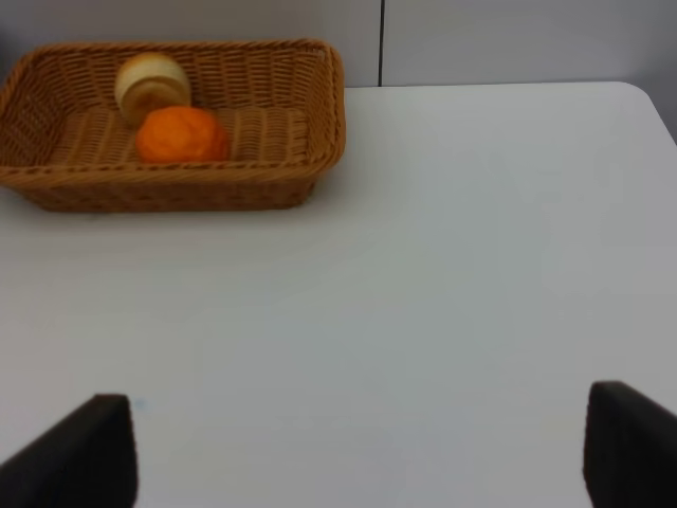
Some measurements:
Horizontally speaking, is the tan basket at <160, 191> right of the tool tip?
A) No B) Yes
A) No
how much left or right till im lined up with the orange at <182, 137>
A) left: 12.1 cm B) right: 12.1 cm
A) left: 12.1 cm
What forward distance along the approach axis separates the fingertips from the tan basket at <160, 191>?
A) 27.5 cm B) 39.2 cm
B) 39.2 cm
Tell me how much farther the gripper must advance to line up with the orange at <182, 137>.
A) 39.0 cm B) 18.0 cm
A) 39.0 cm
